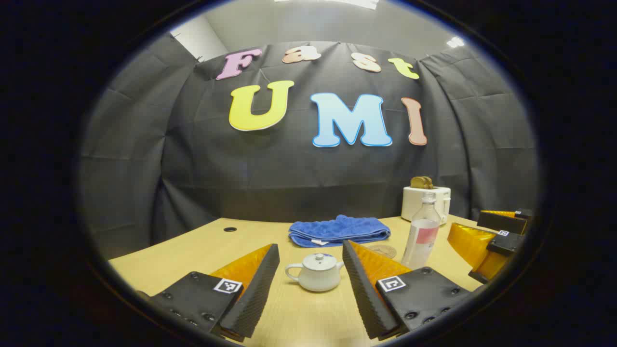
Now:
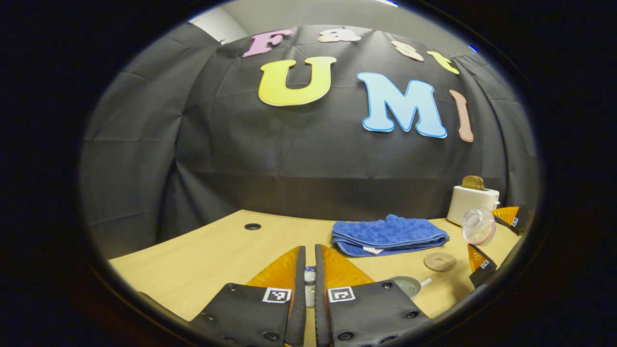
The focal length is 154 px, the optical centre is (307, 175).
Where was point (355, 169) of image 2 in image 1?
[307, 180]
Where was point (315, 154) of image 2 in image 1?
[274, 169]
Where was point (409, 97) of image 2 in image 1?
[357, 112]
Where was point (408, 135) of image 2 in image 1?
[354, 147]
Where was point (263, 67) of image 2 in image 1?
[233, 93]
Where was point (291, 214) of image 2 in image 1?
[260, 219]
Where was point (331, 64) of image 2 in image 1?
[289, 88]
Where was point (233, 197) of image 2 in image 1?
[212, 208]
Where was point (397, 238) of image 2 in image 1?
[341, 233]
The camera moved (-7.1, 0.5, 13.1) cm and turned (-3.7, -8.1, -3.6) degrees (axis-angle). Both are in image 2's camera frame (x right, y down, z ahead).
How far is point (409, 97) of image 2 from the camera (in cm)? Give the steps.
In image 1: (357, 112)
Lens distortion: too large to triangulate
Estimated depth: about 44.1 cm
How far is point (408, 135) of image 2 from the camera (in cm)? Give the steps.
In image 1: (354, 147)
Lens distortion: too large to triangulate
Estimated depth: about 46.0 cm
